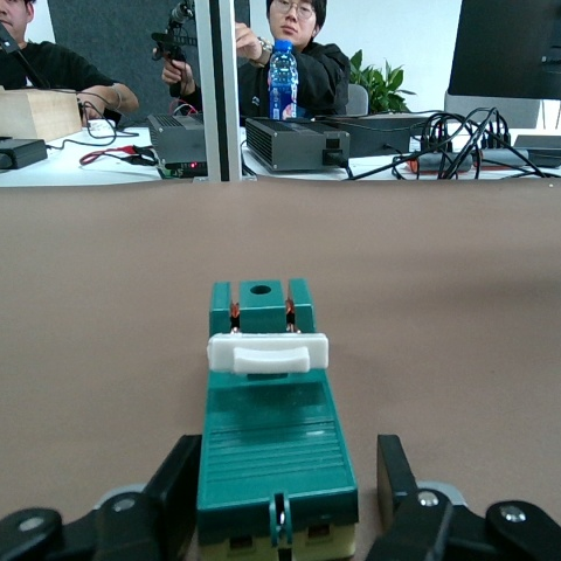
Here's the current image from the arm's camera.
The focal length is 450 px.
Relative to the gripper's fingertips, the dark-green rectangular load switch near x=272, y=438 is positioned 0.3 centimetres left, 2.1 centimetres up and 3.3 centimetres back.
